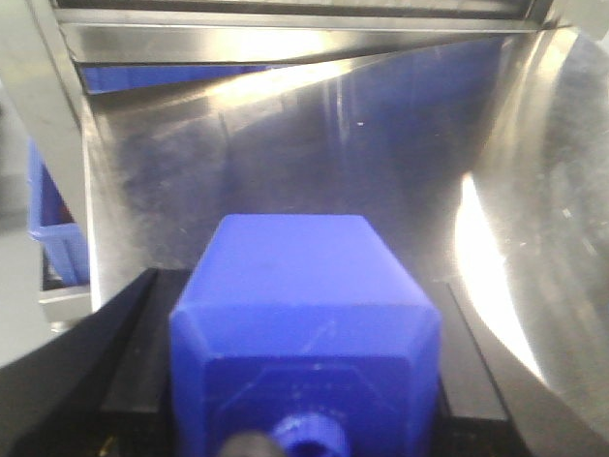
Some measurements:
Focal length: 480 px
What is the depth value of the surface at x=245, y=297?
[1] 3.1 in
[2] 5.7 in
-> 1
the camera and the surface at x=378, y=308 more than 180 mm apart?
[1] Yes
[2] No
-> 2
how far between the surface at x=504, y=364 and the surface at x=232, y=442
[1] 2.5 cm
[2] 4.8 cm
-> 2
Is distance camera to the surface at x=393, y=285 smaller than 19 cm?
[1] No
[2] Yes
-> 2
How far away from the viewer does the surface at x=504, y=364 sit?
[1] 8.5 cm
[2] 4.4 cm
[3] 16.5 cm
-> 1
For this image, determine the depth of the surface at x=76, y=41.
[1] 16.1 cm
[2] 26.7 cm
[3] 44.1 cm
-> 3
